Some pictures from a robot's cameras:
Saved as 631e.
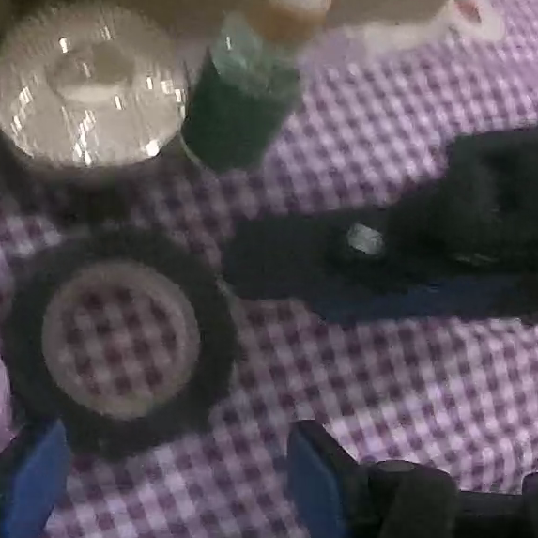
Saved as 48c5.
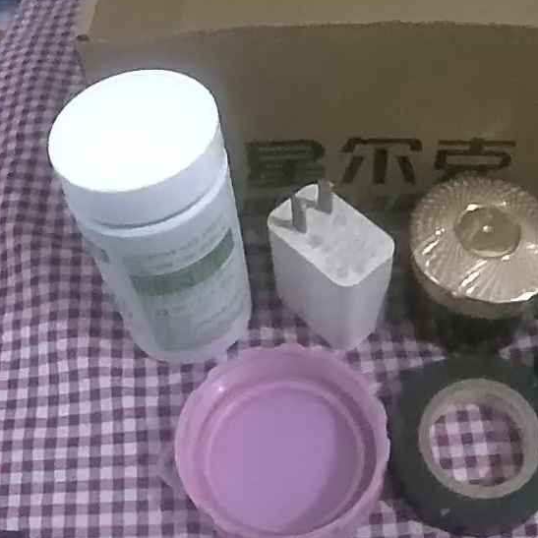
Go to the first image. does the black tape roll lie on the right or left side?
left
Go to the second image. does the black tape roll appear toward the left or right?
right
